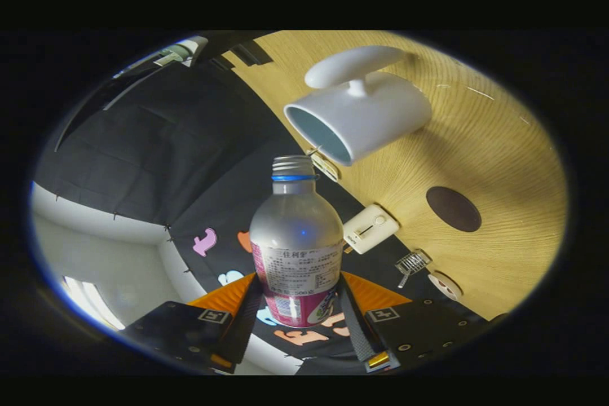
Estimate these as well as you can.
Q1. Find the distance between the bottle and the camera.
[1] 171 mm
[2] 98 mm
A1. [2] 98 mm

Q2. Let's figure out how wide the bottle is.
[1] 56 mm
[2] 25 mm
[3] 37 mm
[4] 16 mm
A2. [1] 56 mm

